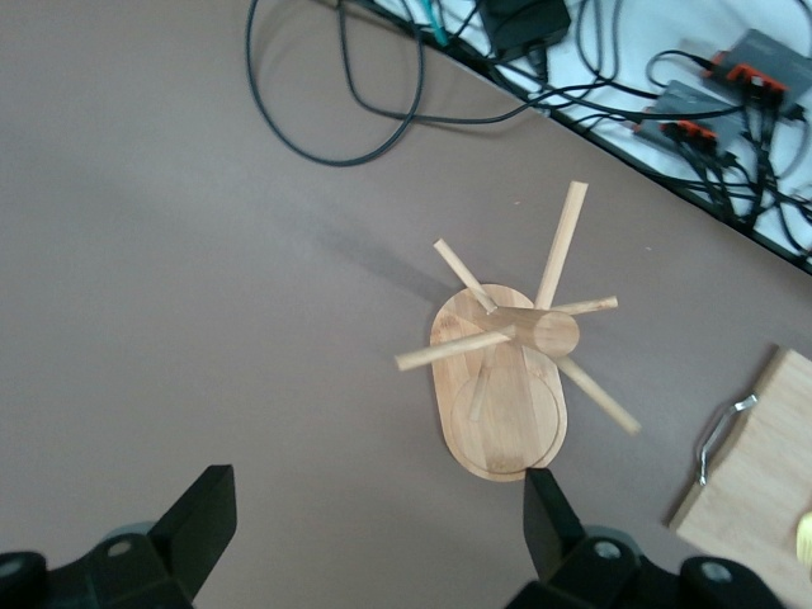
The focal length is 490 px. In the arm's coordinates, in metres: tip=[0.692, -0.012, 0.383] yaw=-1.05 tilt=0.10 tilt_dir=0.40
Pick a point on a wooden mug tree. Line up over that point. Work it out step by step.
Wooden mug tree: at (501, 395)
Going straight down, the gripper lands at: (397, 370)
Error right in the image ≈ 0.114 m
Error up in the image ≈ -0.028 m
Image right, in the arm's axes = (cos(yaw), sin(yaw)) = (cos(-1.05), sin(-1.05)) = (0.498, -0.867)
Image up, in the arm's axes = (-sin(yaw), cos(yaw)) = (0.867, 0.498)
Move = error right · image right + error up · image up = 0.114 · (0.498, -0.867) + (-0.028) · (0.867, 0.498) = (0.032, -0.113) m
Target = tip + move = (0.692, -0.012) + (0.032, -0.113) = (0.724, -0.125) m
Distance to move = √(0.032² + (-0.113)²) = 0.117 m
Lined up before the move (within 0.02 m)? 0.117 ≥ 0.02, so no
